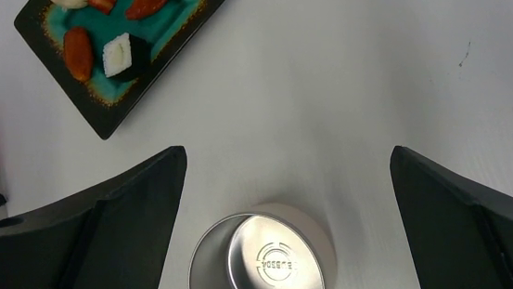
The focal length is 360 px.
(1) Is the white block at (117, 53) beyond where the jaws end up after a 0.09 m advance along their pointing direction? Answer yes or no.
Solution: yes
(2) Does the TCP fall short of the tin at (260, 271) after 0.008 m along its heading? Answer yes or no.
Solution: yes
(3) The white block at (117, 53): left or right of the hand? Use a full sentence.
Solution: From the hand's current position, the white block at (117, 53) is to the left.
(4) Need the left-right offset of the tin at (260, 271) wrt the fingertips. Use a full sentence.
Solution: The sideways correction needed to align the end effector with the tin at (260, 271) is 0.027 m to the left.
